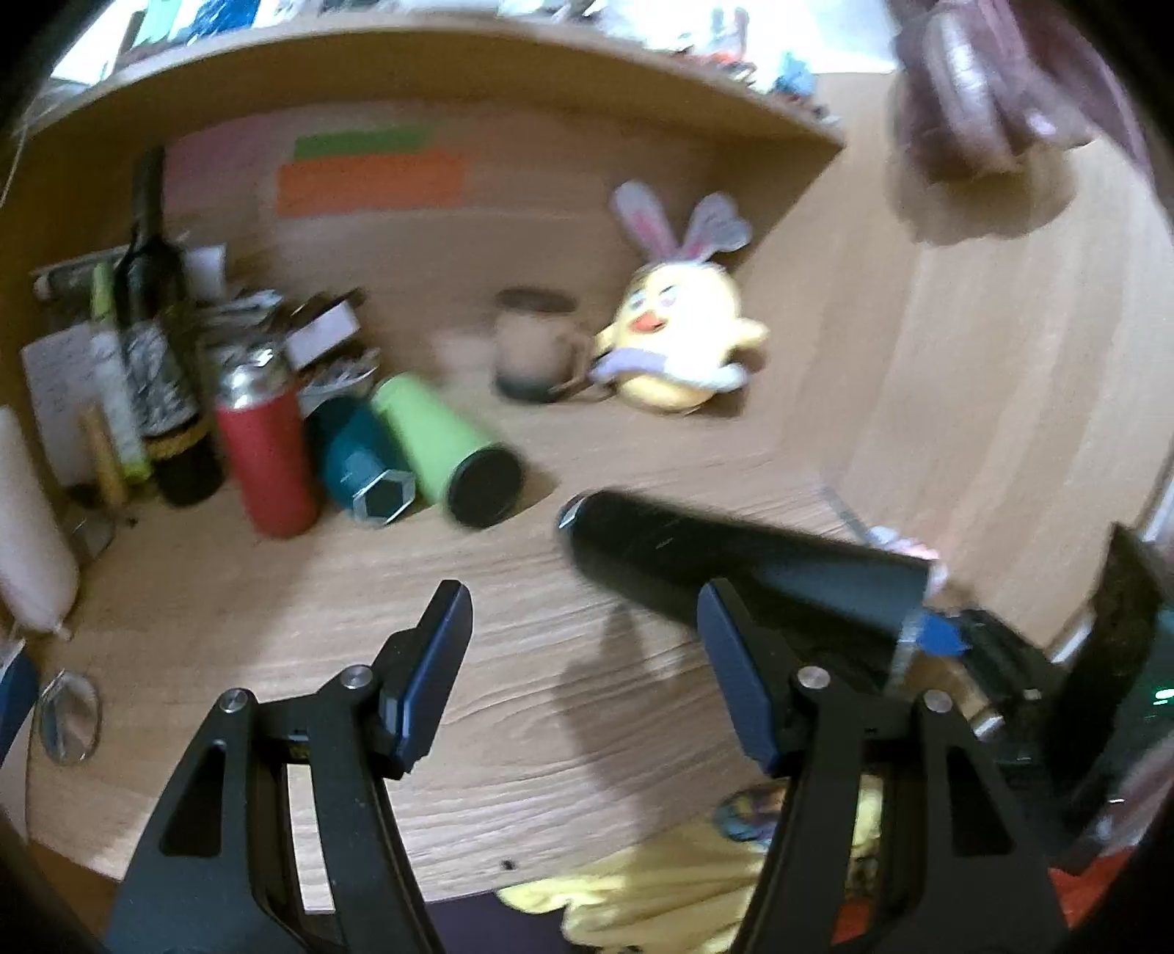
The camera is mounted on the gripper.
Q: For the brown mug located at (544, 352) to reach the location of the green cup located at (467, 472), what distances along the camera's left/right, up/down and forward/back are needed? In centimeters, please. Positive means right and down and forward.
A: -3.3, 12.6, -17.5
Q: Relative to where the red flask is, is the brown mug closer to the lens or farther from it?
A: farther
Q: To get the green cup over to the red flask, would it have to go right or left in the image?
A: left
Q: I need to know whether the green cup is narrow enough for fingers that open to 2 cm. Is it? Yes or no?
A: no
